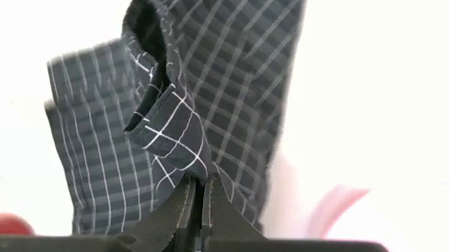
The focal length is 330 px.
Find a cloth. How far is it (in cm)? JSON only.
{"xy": [179, 97], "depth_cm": 13.9}
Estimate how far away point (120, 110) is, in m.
0.336
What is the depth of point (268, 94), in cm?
31.2
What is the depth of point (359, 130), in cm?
30.3
